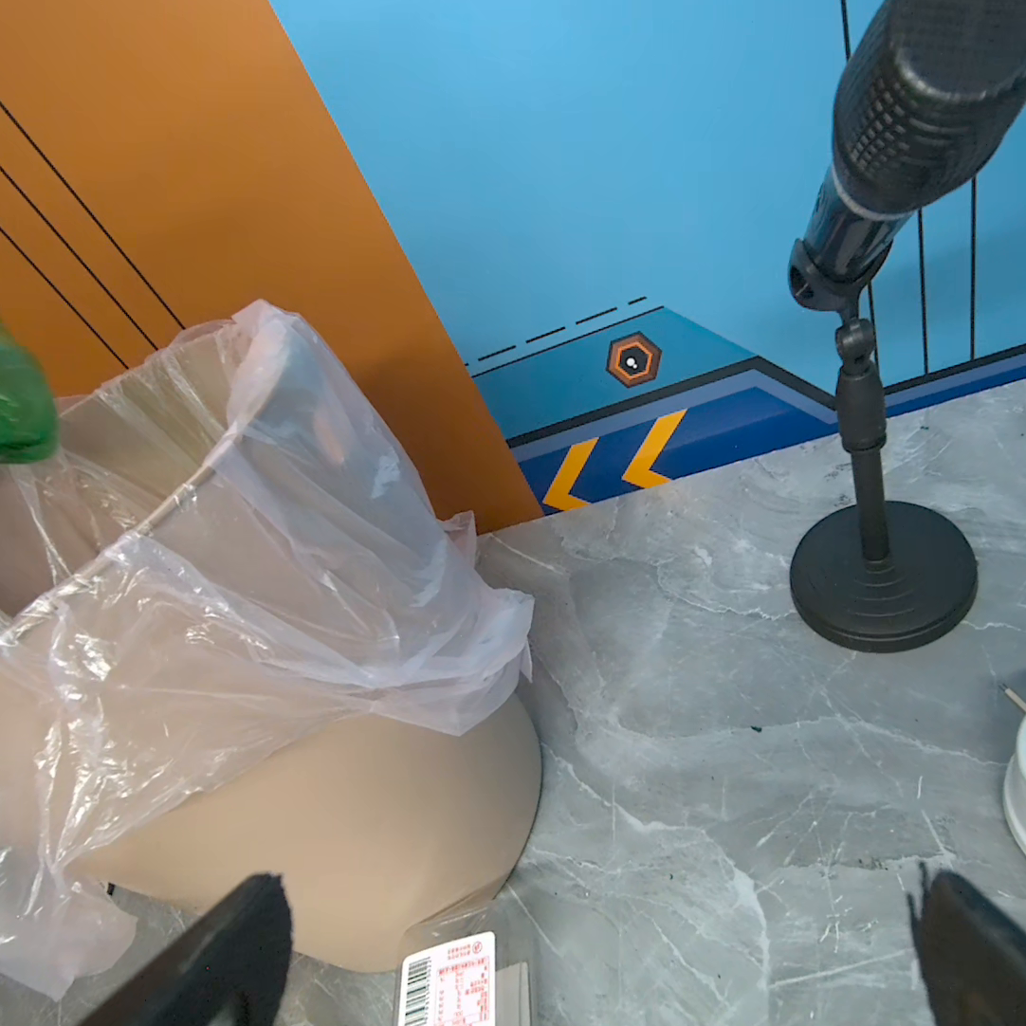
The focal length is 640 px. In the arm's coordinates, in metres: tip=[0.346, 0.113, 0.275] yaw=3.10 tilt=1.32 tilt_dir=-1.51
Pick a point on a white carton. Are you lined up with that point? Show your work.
White carton: at (462, 1024)
Spot straight below the gripper: below the image
Gap right in the image: about -0.154 m
Gap up in the image: about 0.044 m
Image right, in the arm's axes = (cos(yaw), sin(yaw)) = (cos(3.10), sin(3.10)) = (-0.999, 0.042)
Image up, in the arm's axes = (-sin(yaw), cos(yaw)) = (-0.042, -0.999)
Move = gap right * image right + gap up * image up = -0.154 * (-0.999, 0.042) + 0.044 * (-0.042, -0.999) = (0.152, -0.050) m
Target = tip + move = (0.346, 0.113) + (0.152, -0.050) = (0.498, 0.063) m
Length of the move = sqrt(0.152^2 + (-0.050)^2) = 0.160 m
Lined up (within 0.02 m)? 0.160 >= 0.02, so no
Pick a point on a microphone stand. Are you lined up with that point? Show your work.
Microphone stand: at (879, 580)
Spot straight below the gripper: below the image
Gap right in the image: about 0.099 m
Gap up in the image: about 0.248 m
Image right, in the arm's axes = (cos(yaw), sin(yaw)) = (cos(3.10), sin(3.10)) = (-0.999, 0.042)
Image up, in the arm's axes = (-sin(yaw), cos(yaw)) = (-0.042, -0.999)
Move = gap right * image right + gap up * image up = 0.099 * (-0.999, 0.042) + 0.248 * (-0.042, -0.999) = (-0.109, -0.244) m
Target = tip + move = (0.346, 0.113) + (-0.109, -0.244) = (0.237, -0.131) m
Length of the move = sqrt((-0.109)^2 + (-0.244)^2) = 0.267 m
Lined up (within 0.02 m)? 0.267 >= 0.02, so no
